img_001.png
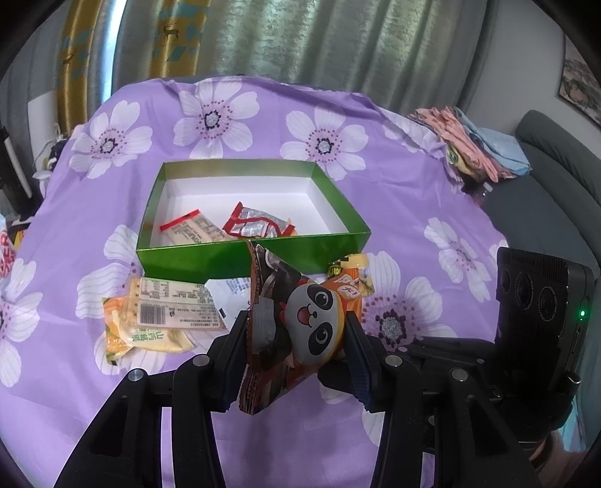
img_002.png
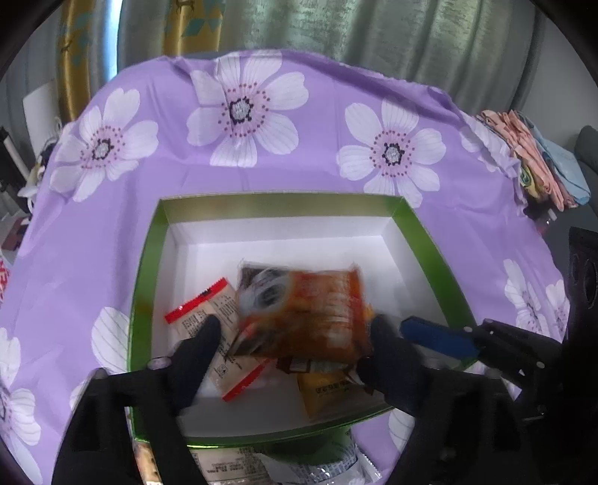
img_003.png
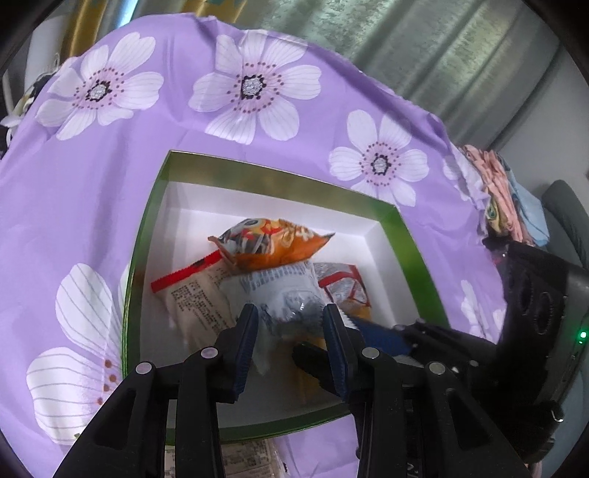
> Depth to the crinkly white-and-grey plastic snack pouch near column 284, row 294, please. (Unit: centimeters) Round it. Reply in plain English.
15 cm.
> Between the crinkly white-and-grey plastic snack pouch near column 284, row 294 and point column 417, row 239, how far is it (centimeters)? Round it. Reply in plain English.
36 cm
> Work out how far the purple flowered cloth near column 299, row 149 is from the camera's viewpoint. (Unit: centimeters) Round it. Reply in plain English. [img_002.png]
40 cm, roughly.
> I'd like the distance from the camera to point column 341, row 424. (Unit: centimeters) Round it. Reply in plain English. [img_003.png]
Point column 341, row 424 sits about 16 cm away.
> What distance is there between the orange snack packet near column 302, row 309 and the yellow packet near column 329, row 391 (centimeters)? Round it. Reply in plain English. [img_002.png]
About 8 cm.
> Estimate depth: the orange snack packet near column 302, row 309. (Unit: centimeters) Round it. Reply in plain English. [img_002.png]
Somewhere near 13 cm.
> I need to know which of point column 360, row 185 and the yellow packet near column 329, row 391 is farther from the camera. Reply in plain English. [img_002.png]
point column 360, row 185
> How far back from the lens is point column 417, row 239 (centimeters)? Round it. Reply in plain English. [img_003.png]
40 cm, roughly.
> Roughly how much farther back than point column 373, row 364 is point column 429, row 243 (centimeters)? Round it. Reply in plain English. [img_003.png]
That's about 35 cm.
